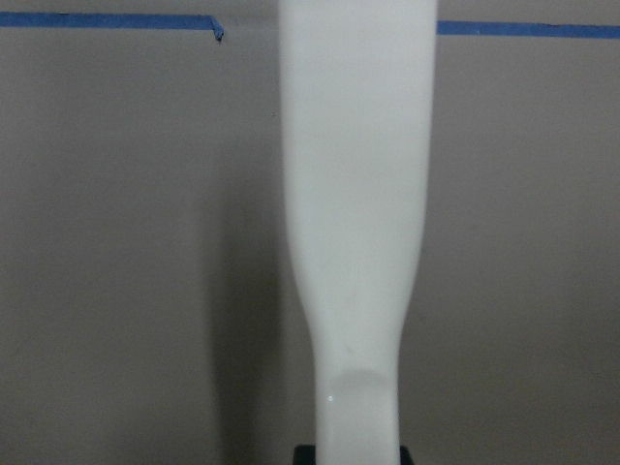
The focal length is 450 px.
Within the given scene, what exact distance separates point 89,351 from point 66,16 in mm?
242

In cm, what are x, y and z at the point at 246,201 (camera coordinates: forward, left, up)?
(34.0, 4.9, 2.3)

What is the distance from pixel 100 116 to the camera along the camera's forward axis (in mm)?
319

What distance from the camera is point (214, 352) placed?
352 mm

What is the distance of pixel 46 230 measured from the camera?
1.066 feet

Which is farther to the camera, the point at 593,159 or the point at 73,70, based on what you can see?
the point at 593,159

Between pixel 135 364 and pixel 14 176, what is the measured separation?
0.535 ft

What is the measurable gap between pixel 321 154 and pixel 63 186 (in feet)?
0.865

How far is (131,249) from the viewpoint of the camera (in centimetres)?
33.4

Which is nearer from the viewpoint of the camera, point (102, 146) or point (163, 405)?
point (102, 146)

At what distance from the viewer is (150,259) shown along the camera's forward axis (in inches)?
13.26

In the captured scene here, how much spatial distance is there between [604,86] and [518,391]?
265 mm

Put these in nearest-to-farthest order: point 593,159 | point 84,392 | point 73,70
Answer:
point 73,70
point 84,392
point 593,159

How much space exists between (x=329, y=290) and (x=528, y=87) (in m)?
0.307

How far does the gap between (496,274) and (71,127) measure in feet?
1.139

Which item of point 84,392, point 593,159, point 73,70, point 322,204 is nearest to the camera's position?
point 322,204

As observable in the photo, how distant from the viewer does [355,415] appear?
13.4 centimetres

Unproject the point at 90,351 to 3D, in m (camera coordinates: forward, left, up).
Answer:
(0.340, 0.168, -0.091)

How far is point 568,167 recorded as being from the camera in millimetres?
368

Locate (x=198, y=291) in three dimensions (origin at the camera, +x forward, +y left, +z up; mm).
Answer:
(345, 87, -46)

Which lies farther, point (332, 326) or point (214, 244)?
point (214, 244)

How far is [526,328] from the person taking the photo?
1.255 ft

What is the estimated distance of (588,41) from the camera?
0.356m
